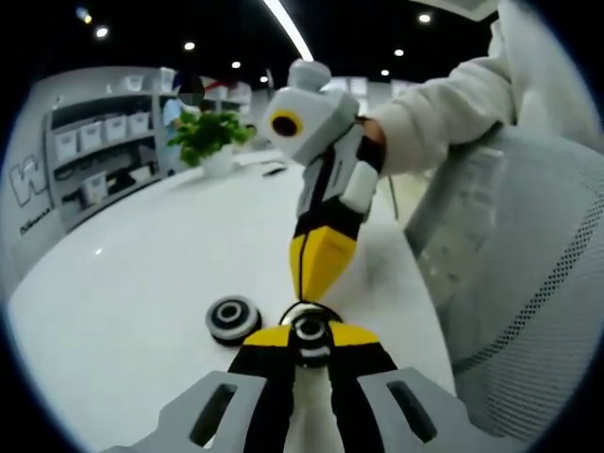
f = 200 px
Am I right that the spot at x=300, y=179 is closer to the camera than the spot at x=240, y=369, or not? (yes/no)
no

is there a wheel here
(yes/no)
yes

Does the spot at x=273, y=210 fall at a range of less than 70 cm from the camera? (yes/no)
yes

